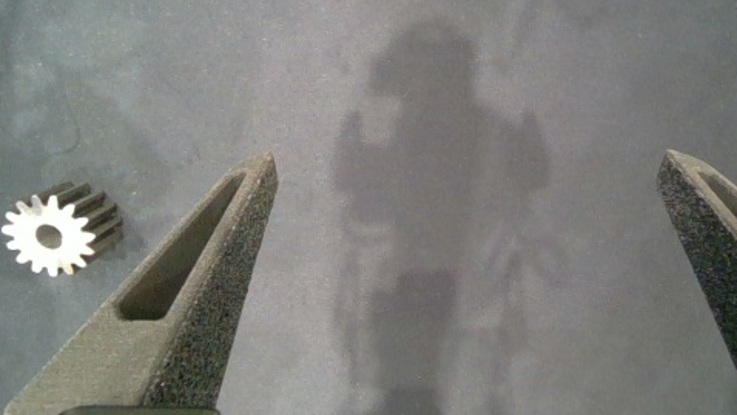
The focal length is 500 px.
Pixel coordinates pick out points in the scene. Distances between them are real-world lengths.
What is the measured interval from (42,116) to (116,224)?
77mm

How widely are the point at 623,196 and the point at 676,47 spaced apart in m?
0.096

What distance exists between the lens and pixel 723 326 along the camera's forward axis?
92 millimetres

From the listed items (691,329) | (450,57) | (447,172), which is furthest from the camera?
(691,329)

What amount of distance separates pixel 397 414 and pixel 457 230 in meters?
0.148

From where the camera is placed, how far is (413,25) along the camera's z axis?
0.286 m

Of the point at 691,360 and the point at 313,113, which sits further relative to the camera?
the point at 691,360

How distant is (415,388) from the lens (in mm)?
362

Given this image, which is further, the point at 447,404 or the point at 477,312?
the point at 447,404

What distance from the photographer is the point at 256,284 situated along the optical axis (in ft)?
1.131

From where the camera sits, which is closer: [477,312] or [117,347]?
[117,347]

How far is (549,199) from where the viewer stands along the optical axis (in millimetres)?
312

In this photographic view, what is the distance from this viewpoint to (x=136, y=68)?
307 mm

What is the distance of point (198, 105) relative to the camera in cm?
31.1

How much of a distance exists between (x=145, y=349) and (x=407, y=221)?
0.837ft

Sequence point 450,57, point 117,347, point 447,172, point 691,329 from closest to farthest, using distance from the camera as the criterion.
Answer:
point 117,347, point 450,57, point 447,172, point 691,329

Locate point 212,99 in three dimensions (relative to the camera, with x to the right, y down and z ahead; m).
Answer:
(-0.093, -0.065, 0.309)

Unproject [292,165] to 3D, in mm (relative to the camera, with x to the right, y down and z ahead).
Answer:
(-47, -26, 318)

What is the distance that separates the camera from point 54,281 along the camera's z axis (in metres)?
0.354

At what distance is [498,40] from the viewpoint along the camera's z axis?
28.5 cm

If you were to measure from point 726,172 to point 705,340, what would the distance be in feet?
0.405

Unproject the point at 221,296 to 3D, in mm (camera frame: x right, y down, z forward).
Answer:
(-27, 16, 96)

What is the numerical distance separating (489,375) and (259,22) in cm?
27.9
